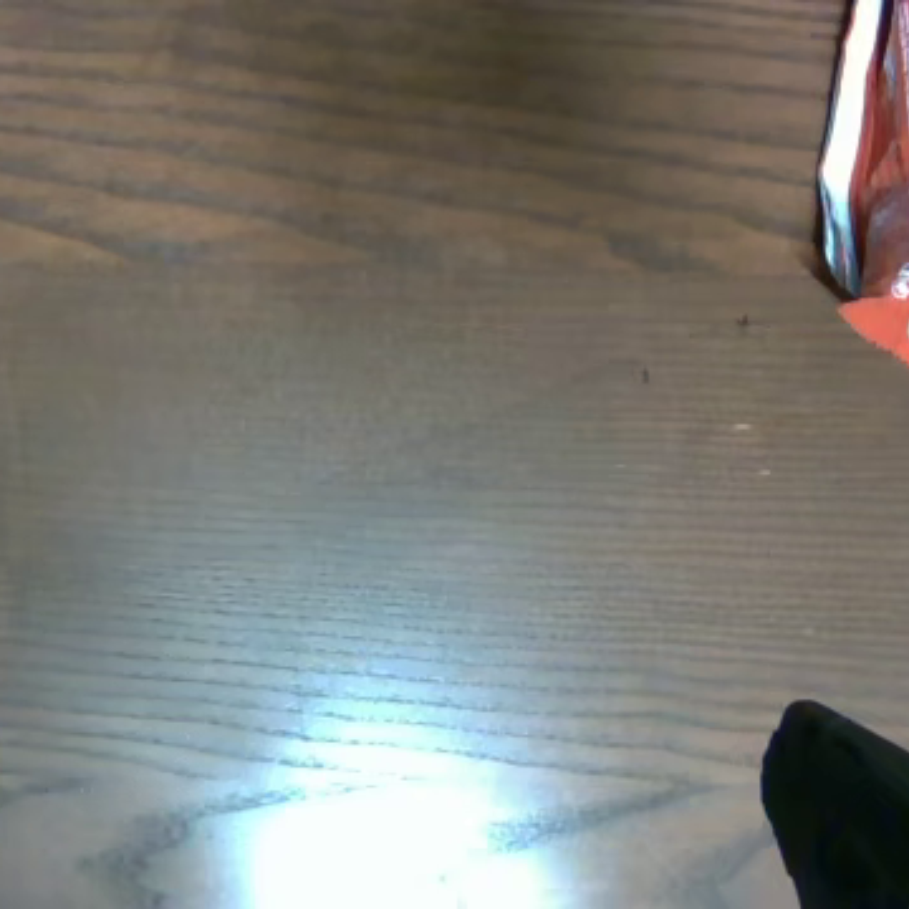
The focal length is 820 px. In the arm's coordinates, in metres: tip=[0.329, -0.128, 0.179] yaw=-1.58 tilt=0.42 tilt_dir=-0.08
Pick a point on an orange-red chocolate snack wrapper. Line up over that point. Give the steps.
Orange-red chocolate snack wrapper: pixel (907, 160)
Spot straight below the gripper: (352, 536)
Offset right in the image ≈ 0.184 m
Offset up in the image ≈ 0.129 m
Image right, in the arm's axes = (cos(yaw), sin(yaw)) = (cos(-1.58), sin(-1.58)) = (-0.009, -1.000)
Image up, in the arm's axes = (-sin(yaw), cos(yaw)) = (1.000, -0.009)
Move = offset right · image right + offset up · image up = 0.184 · (-0.009, -1.000) + 0.129 · (1.000, -0.009) = (0.127, -0.185) m
Goal = tip + move = (0.329, -0.128) + (0.127, -0.185) = (0.456, -0.313) m
Distance to move = √(0.127² + (-0.185)²) = 0.224 m
Lined up already (within 0.02 m)? 0.224 ≥ 0.02, so no
